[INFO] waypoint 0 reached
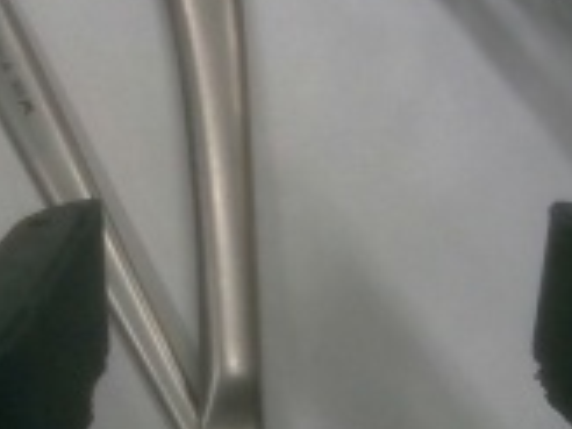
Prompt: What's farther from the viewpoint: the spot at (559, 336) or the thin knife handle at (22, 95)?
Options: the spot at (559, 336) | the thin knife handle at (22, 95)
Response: the thin knife handle at (22, 95)

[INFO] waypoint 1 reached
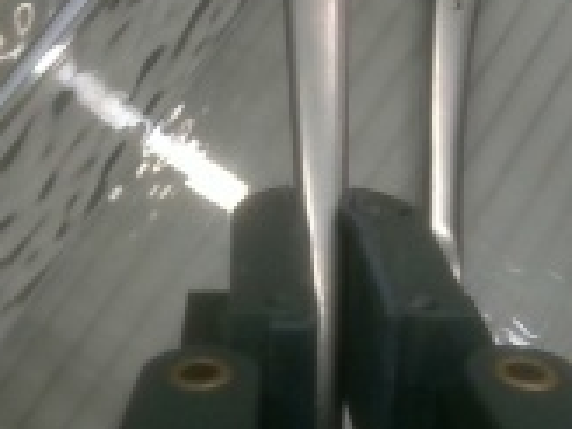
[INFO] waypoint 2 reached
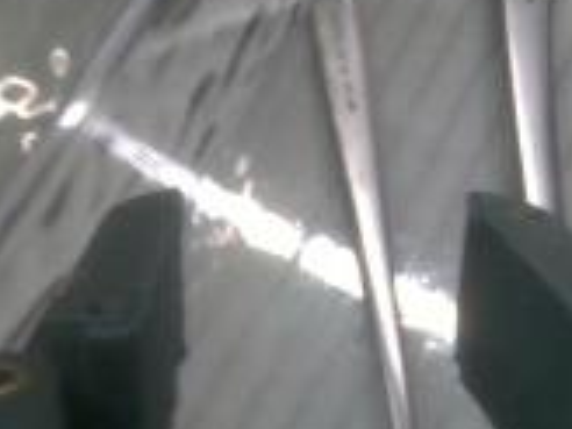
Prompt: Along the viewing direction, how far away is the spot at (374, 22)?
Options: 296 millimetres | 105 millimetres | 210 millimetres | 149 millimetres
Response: 210 millimetres

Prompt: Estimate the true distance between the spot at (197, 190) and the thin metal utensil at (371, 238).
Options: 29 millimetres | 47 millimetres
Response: 47 millimetres

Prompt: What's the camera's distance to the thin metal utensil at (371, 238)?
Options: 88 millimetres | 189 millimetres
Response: 189 millimetres

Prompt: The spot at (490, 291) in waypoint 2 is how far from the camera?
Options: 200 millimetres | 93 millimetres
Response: 93 millimetres

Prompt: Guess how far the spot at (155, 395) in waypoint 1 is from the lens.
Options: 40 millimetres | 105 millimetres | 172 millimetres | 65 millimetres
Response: 65 millimetres

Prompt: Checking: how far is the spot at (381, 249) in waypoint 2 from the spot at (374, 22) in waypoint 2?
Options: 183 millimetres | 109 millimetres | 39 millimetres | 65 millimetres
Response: 65 millimetres

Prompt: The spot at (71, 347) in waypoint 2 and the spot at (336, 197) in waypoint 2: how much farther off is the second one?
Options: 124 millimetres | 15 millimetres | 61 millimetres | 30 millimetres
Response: 124 millimetres

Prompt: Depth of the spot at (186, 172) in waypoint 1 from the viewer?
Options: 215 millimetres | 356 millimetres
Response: 215 millimetres

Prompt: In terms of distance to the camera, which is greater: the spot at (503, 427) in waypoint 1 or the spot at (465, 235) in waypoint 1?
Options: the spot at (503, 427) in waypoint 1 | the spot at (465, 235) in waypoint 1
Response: the spot at (465, 235) in waypoint 1

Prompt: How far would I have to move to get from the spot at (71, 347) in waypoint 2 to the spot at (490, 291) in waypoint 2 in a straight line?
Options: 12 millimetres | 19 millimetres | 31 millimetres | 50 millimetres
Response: 50 millimetres

